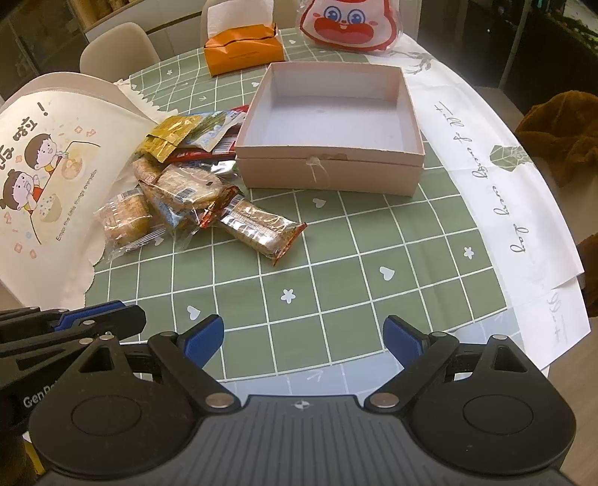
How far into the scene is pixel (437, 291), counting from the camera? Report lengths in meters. The camera is 0.254 m from pixel (437, 291).
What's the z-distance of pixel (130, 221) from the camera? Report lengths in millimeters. It's about 285 mm away.
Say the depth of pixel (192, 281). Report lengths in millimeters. About 283 mm from the camera.
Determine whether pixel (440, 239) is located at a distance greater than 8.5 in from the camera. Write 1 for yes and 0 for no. 1
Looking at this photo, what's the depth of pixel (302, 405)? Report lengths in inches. 2.2 in, roughly.
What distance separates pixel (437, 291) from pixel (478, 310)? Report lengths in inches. About 2.0 in, straight-line.
